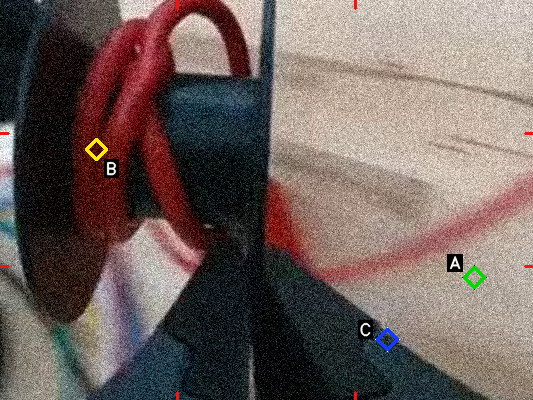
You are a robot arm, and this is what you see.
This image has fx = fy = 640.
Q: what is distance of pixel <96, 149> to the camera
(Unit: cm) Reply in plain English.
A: The estimated depth of pixel <96, 149> from the camera is 11.4 cm.
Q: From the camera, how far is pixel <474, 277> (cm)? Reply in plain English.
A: Pixel <474, 277> appears at a camera distance of 24.6 cm.
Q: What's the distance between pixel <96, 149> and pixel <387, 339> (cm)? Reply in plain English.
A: The actual distance between pixel <96, 149> and pixel <387, 339> is close to 6.5 cm.
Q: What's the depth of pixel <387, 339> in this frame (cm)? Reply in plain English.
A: Pixel <387, 339> lies at roughly 7.4 cm from the camera.
